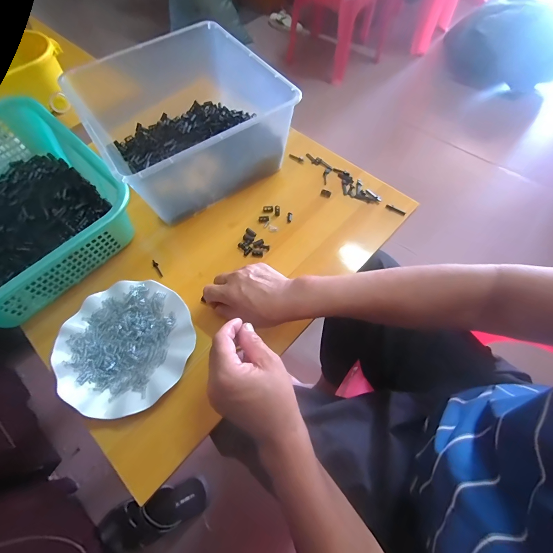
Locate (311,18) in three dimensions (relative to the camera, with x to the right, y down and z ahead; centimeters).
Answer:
(18.4, -135.9, 155.9)

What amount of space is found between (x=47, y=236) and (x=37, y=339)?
0.529ft

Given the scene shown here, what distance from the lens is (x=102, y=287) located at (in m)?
0.481

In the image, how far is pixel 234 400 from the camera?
281 mm

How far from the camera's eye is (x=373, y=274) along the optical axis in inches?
14.12

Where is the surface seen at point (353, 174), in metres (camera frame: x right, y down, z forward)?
(0.143, -0.190, 0.554)

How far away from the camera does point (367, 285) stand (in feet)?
1.159

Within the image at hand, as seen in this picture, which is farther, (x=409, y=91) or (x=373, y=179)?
(x=409, y=91)

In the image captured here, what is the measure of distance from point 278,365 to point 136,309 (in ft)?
0.799

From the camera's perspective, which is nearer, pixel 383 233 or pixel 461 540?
pixel 461 540

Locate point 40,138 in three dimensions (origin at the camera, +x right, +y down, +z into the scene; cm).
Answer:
(-45.6, -26.7, 57.2)

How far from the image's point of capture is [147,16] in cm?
180.4

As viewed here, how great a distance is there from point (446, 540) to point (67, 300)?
55.0 cm

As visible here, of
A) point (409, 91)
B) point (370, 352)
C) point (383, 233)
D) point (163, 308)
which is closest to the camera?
point (163, 308)

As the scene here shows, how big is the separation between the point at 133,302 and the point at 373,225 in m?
0.405

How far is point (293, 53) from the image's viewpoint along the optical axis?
1755 mm

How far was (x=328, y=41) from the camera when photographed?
1652 millimetres

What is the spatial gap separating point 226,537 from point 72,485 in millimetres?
406

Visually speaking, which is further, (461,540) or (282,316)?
(282,316)

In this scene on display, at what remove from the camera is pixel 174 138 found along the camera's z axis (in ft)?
1.973

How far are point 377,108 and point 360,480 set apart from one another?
1.965 metres

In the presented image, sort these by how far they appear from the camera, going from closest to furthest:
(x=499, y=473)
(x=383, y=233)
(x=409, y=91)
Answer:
(x=499, y=473)
(x=383, y=233)
(x=409, y=91)

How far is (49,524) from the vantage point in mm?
606
